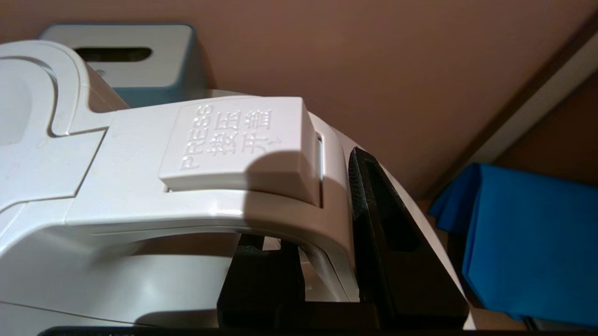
* **further back: point (418, 17) or point (507, 235):** point (507, 235)
* **Euclidean point (267, 288)–point (418, 17) (centimeters):** 38.1
* **estimated depth of point (502, 186) (centimeters):** 51.6
* **farther from viewpoint point (267, 288) vs point (230, 63):** point (230, 63)
* **measured depth of point (444, 52) (centimeters):** 40.4
* **range to point (448, 86) (centimeters):** 46.1
